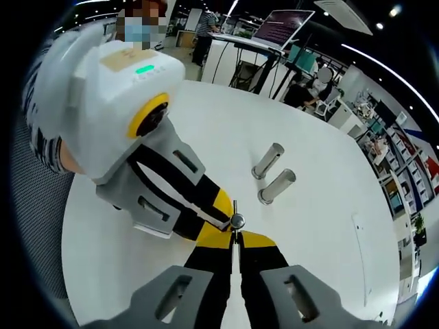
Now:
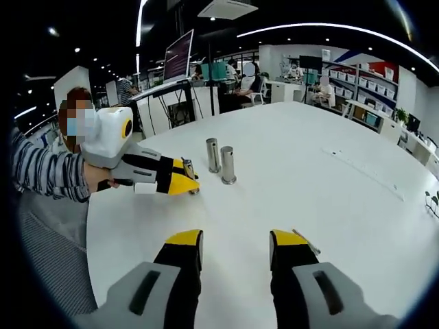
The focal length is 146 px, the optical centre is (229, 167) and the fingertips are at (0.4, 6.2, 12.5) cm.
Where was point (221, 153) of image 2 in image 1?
[282, 176]
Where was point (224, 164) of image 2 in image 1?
[276, 185]
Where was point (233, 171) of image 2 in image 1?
[277, 195]
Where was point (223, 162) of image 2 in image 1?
[278, 184]
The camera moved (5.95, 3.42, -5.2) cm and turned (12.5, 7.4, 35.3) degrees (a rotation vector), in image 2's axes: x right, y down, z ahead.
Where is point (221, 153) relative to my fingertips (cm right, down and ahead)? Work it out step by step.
Same point in image 1: (282, 176)
Lens distortion: small
Corrected for the turn = (282, 176) rotated by (-12.5, -7.4, -35.3) degrees = (268, 179)
Parallax in x = 268 - 221 = 47 px
Pixels from centre = 268 - 229 = 39 px
Depth = (focal length · move right - pixels from centre · move ahead) / parallax = (146 · 5.95 - 39 · (-5.2)) / 47 = (868.7 - (-202.8)) / 47 = 1071.5 / 47 = 22.8 cm
Right of the camera = (x - centre x) · depth / focal length = (221 - 229) · 22.8 / 146 = -1.2 cm
Down from the camera = (y - centre y) · depth / focal length = (153 - 167) · 22.8 / 146 = -2.2 cm
From the fingertips = (right, down, depth) - fingertips = (-1.2, -2.2, 22.8) - (0.4, 6.2, 12.5) = (-1.6, -8.4, 10.3) cm
Is that point where the fingertips would close? no
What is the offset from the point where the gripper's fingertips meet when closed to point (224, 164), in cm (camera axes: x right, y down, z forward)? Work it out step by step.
Same point in image 1: (276, 185)
Lens distortion: small
Corrected for the turn = (276, 185) rotated by (-12.5, -7.4, -35.3) degrees = (269, 190)
Parallax in x = 269 - 224 = 45 px
Pixels from centre = 269 - 229 = 40 px
Depth = (focal length · move right - pixels from centre · move ahead) / parallax = (146 · 5.95 - 40 · (-5.2)) / 45 = (868.7 - (-208)) / 45 = 1076.7 / 45 = 23.9 cm
Right of the camera = (x - centre x) · depth / focal length = (224 - 229) · 23.9 / 146 = -0.8 cm
Down from the camera = (y - centre y) · depth / focal length = (164 - 167) · 23.9 / 146 = -0.5 cm
From the fingertips = (right, down, depth) - fingertips = (-0.8, -0.5, 23.9) - (0.4, 6.2, 12.5) = (-1.2, -6.7, 11.4) cm
Is that point where the fingertips would close? no
